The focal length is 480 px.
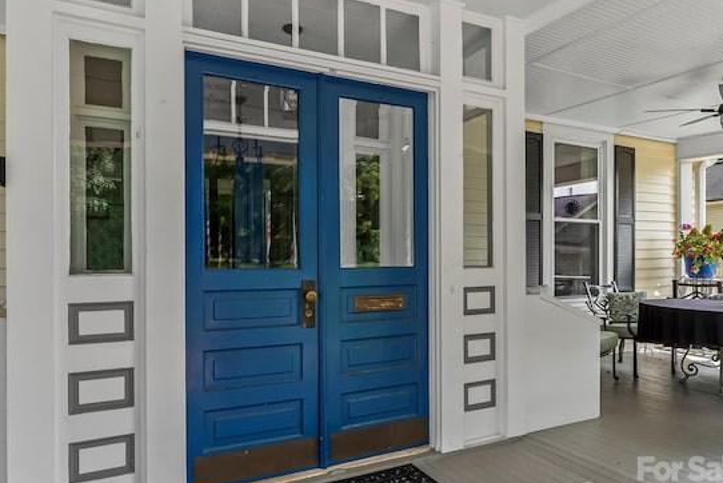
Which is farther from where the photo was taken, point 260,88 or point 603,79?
point 603,79

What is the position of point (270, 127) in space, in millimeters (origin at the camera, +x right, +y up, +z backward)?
(-546, 677, -2825)

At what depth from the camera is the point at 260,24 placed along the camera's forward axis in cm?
278

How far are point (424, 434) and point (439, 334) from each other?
69 cm

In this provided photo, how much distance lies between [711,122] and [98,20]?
7.21 metres

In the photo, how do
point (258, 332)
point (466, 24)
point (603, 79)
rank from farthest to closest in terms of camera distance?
point (603, 79), point (466, 24), point (258, 332)

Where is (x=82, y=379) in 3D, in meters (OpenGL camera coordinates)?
(-1.36, -0.67, -2.26)

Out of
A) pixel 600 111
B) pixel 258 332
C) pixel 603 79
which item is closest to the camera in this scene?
pixel 258 332

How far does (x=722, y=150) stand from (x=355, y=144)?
6.45 meters

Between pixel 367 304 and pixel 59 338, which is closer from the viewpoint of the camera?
pixel 59 338

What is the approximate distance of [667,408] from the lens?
4165 millimetres

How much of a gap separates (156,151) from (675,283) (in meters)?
7.51

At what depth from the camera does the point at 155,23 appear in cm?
240

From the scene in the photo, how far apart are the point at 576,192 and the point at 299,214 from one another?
508 cm

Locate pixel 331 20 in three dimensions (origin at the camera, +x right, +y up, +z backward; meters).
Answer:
(-0.19, 1.39, -3.02)

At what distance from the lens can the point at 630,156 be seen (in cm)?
699

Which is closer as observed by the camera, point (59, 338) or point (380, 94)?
point (59, 338)

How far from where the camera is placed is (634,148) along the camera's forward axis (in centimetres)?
706

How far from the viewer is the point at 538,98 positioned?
5530mm

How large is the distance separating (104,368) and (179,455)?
59 centimetres

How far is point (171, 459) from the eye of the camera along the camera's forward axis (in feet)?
7.83

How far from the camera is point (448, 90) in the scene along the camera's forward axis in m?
3.30

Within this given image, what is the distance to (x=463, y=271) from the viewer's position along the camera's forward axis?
335cm
